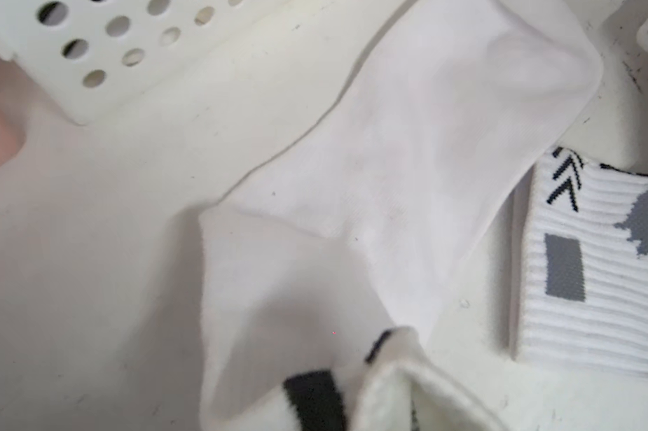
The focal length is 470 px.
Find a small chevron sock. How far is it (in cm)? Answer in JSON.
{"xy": [604, 314], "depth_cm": 15.9}
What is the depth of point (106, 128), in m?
0.18
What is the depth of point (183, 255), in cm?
16.9
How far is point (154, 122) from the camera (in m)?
0.18
